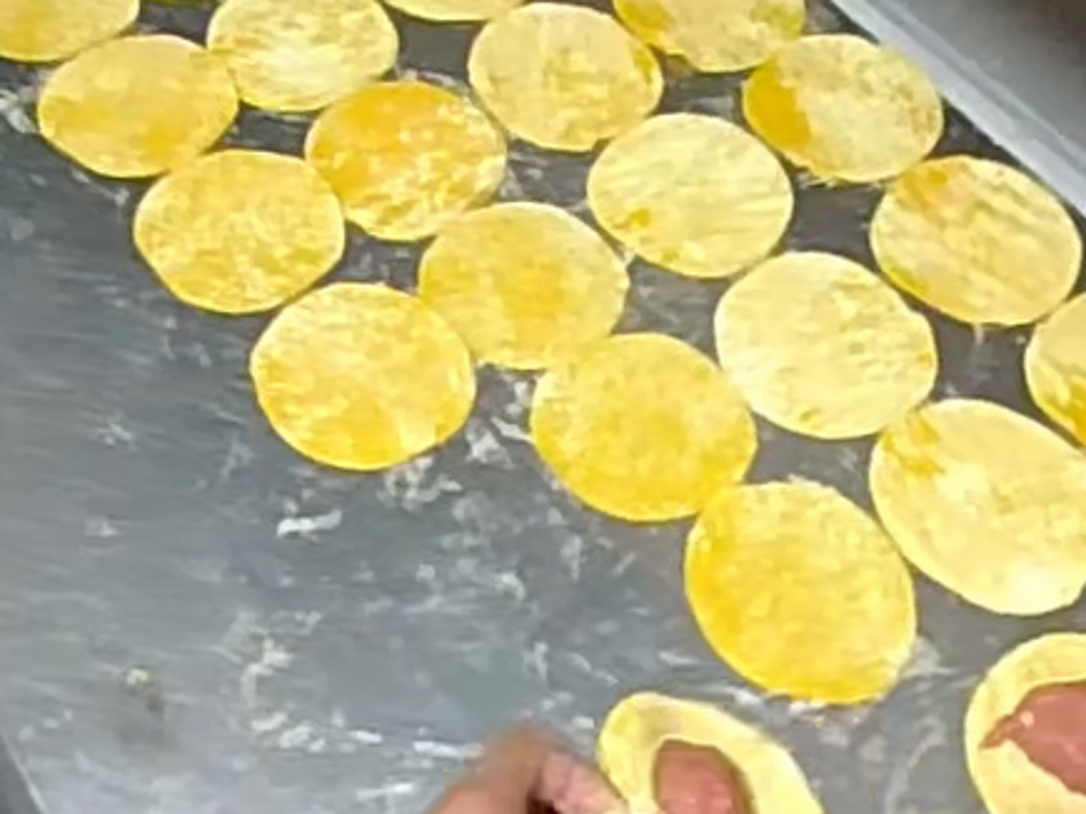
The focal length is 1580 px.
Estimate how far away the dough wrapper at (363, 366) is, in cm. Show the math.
Endpoints: (250, 377), (476, 377)
Physical size ≈ 8.9 cm
Apparent size = 476 − 250 = 226 px
Distance from the camera = focal length × physical size ÷ apparent size = 1580 × 8.9 ÷ 226 = 62.2 cm
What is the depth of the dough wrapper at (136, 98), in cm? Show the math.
Endpoints: (35, 106), (239, 106)
Physical size ≈ 8.9 cm
Apparent size = 239 − 35 = 204 px
Distance from the camera = focal length × physical size ÷ apparent size = 1580 × 8.9 ÷ 204 = 68.9 cm
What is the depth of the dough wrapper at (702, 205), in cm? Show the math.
Endpoints: (586, 195), (794, 195)
Physical size ≈ 9.0 cm
Apparent size = 794 − 586 = 208 px
Distance from the camera = focal length × physical size ÷ apparent size = 1580 × 9.0 ÷ 208 = 68.4 cm
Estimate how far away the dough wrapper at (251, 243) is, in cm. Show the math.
Endpoints: (131, 232), (346, 232)
Physical size ≈ 9.0 cm
Apparent size = 346 − 131 = 215 px
Distance from the camera = focal length × physical size ÷ apparent size = 1580 × 9.0 ÷ 215 = 66.1 cm
